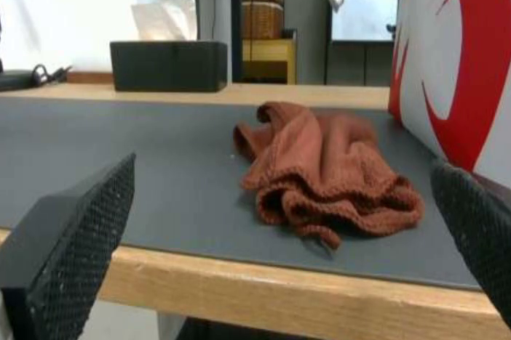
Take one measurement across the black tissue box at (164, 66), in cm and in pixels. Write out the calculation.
Physical size ≈ 23.9 cm
Opposite edges: (112, 66), (226, 66)
Size in pixels = 226 - 112 = 114 px
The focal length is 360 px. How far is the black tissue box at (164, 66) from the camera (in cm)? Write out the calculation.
Depth = focal length · physical size / size in pixels = 360 · 23.9 / 114 = 75.5 cm
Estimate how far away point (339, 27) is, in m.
2.206
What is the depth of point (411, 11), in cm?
36.6
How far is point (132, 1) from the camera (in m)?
0.856
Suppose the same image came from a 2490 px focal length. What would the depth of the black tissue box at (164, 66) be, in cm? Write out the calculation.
Depth = focal length · physical size / size in pixels = 2490 · 23.9 / 114 = 522.0 cm
